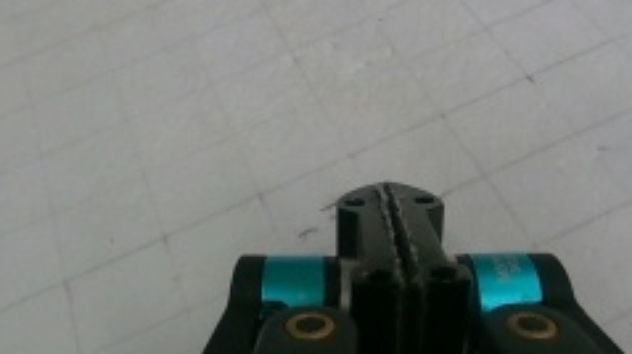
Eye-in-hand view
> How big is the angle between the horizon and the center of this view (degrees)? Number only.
56
